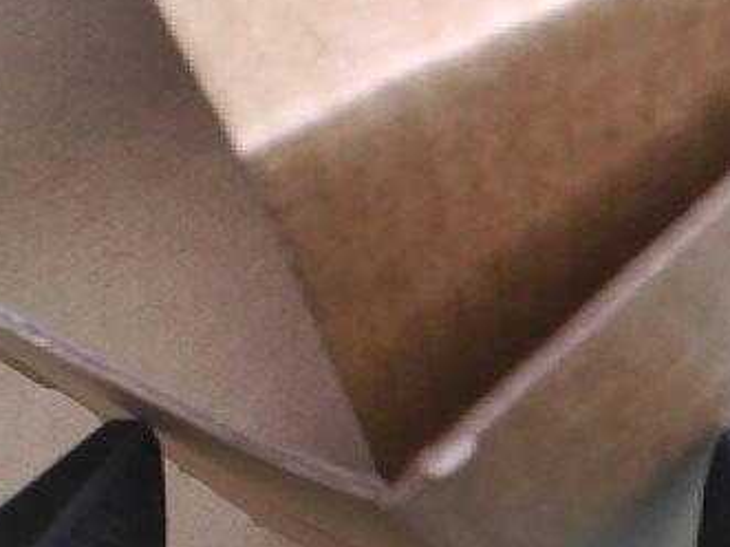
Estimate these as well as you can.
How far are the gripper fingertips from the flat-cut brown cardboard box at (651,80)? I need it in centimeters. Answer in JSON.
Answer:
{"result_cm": 5.7}
